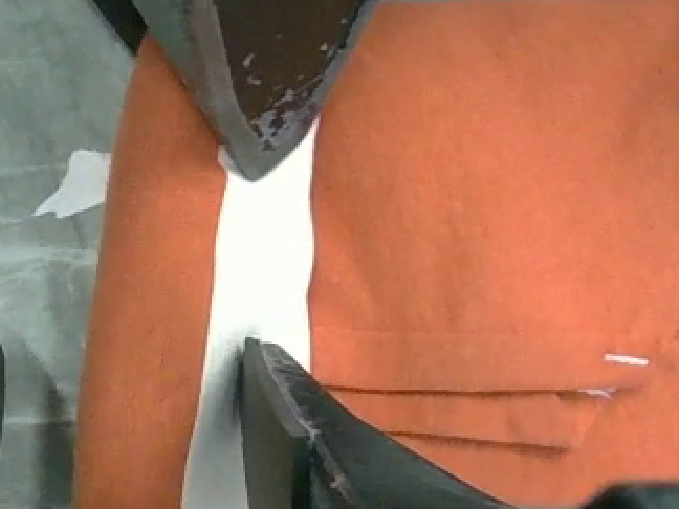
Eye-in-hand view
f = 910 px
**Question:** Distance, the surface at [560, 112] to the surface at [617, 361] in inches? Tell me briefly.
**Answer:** Straight line: 1.9 inches.

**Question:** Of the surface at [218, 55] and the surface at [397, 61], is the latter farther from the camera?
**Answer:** yes

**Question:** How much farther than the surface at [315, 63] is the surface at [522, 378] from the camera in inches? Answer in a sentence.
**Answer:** It's 1.5 inches farther away.

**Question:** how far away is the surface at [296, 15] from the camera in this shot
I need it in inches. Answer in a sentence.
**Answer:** It's roughly 4.9 inches from the lens.

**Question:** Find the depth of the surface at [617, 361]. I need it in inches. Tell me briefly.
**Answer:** 7.2 inches, roughly.

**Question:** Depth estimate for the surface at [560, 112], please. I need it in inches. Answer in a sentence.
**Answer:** I'd say 7.4 inches.

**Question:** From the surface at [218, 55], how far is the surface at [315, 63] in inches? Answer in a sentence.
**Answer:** That's roughly 1.0 inches.

